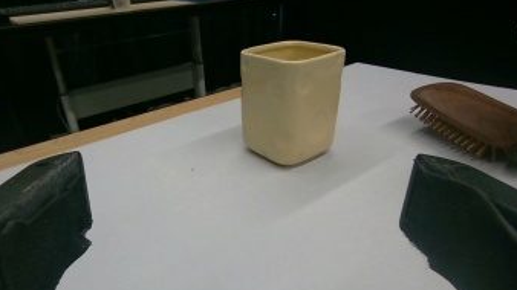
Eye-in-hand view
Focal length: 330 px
The real width of the cup at 291,99 is roughly ten centimetres.
In the real scene, the cup at 291,99 and the brush at 474,116 are separated by twenty-one centimetres, point to point.
